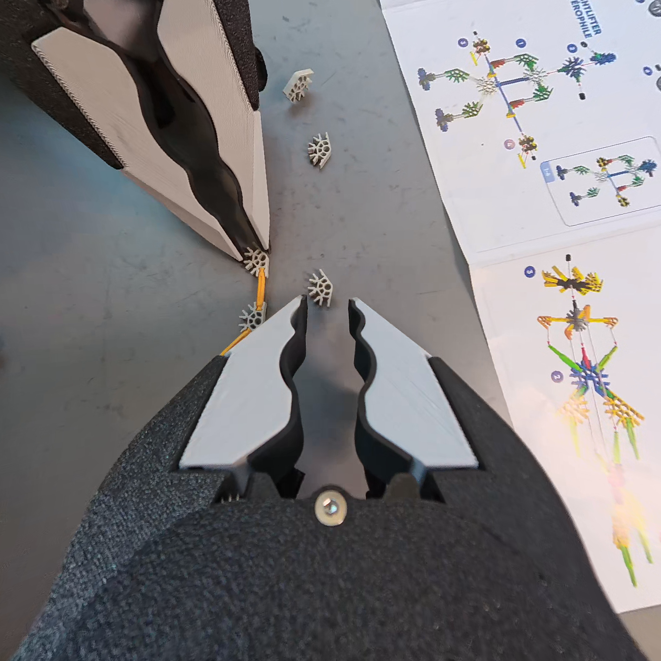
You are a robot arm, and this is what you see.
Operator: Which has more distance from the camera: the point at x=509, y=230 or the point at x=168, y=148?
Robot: That would be the point at x=509, y=230.
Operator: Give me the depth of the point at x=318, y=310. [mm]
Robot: Depth: 164 millimeters.
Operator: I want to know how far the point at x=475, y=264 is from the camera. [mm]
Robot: About 163 millimeters.
